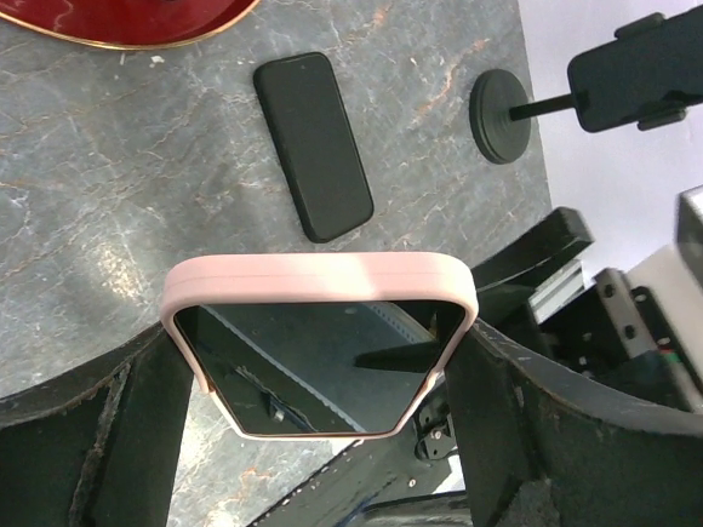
Question: Which of these is closer to the viewer: the black phone at (297, 87) or the pink-cased phone at (318, 278)?
Answer: the pink-cased phone

Question: The black phone at (297, 87): how long?
Answer: 14.8cm

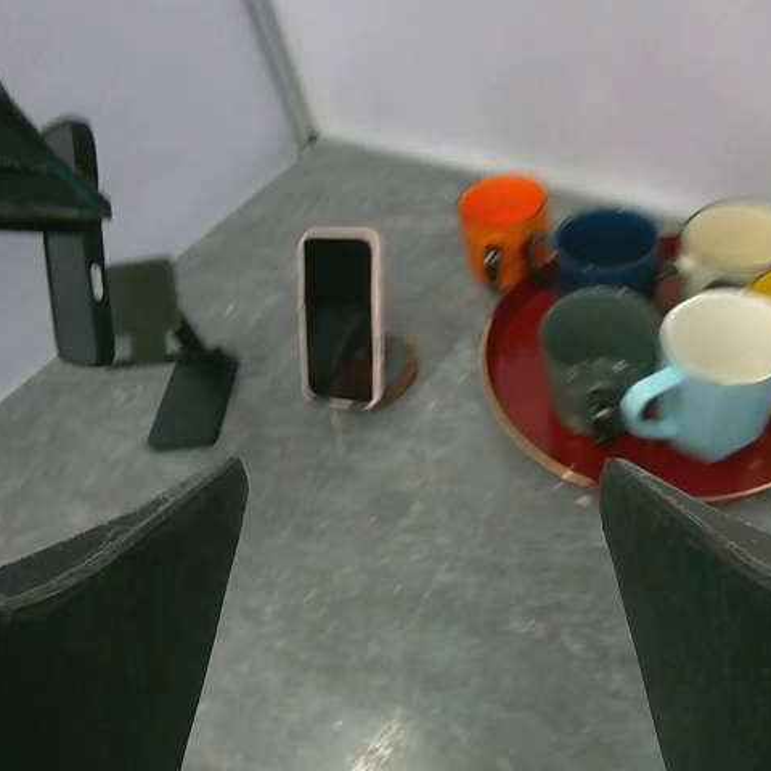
Question: The phone at (341, 257): how long?
Answer: 15.5cm

